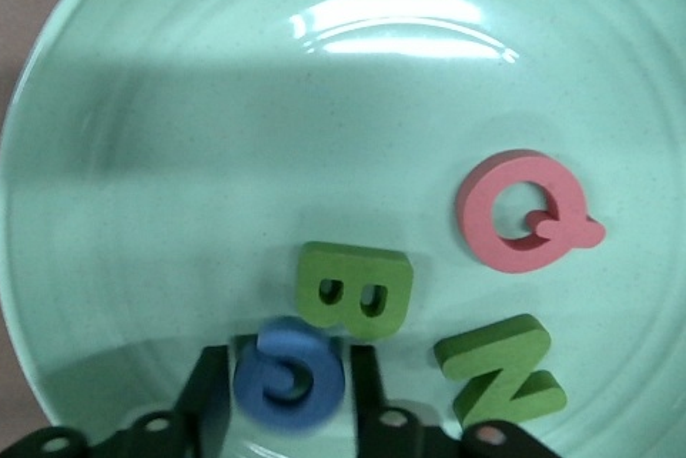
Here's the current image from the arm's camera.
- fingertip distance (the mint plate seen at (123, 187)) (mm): 73
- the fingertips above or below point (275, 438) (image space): above
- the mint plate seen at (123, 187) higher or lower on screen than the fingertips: higher
